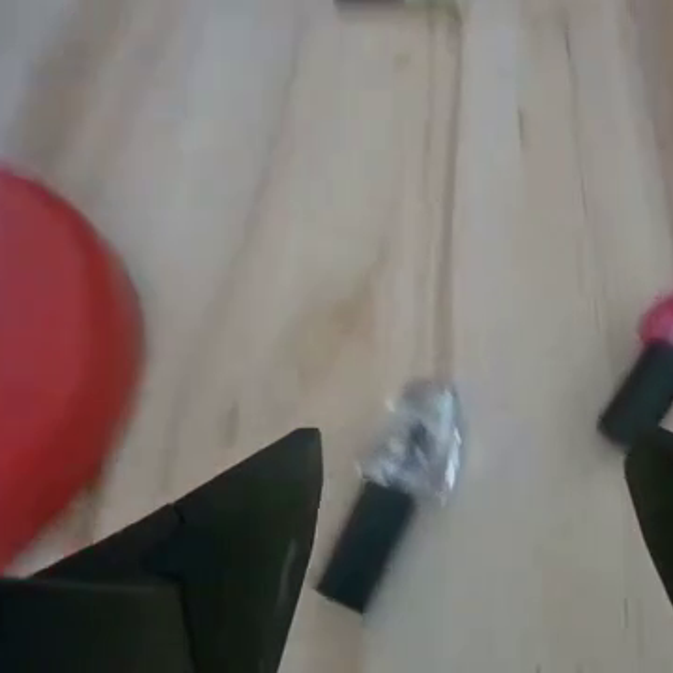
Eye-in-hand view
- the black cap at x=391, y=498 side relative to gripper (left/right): left
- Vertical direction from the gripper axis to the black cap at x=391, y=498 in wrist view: down
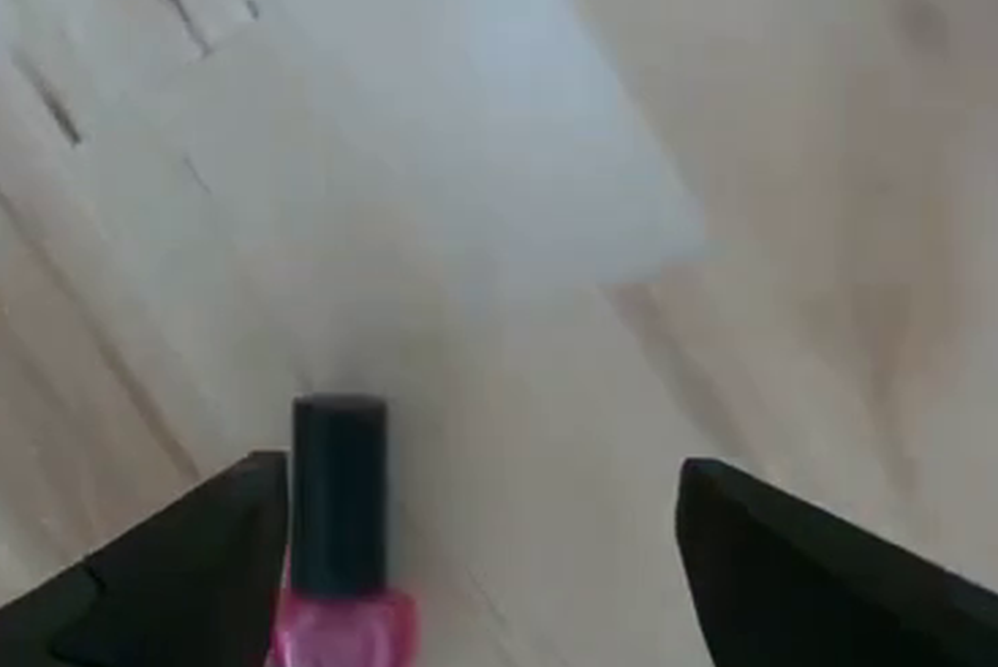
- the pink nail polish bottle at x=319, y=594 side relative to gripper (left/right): left
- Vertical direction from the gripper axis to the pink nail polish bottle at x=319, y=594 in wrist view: down
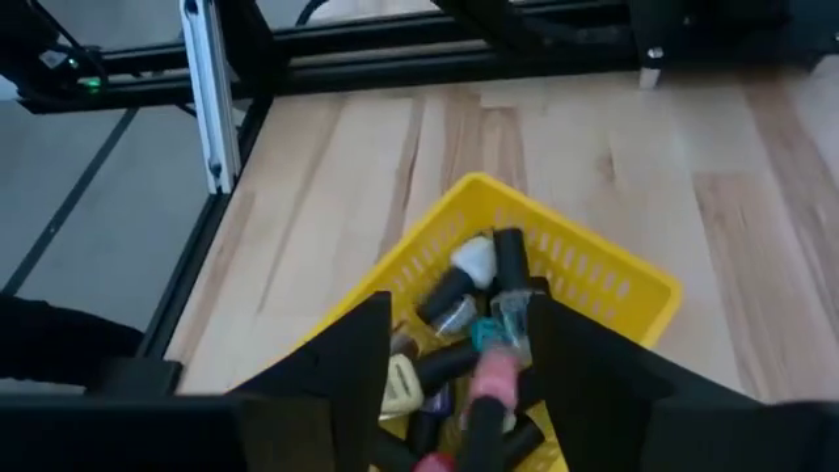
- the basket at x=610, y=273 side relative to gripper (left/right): right
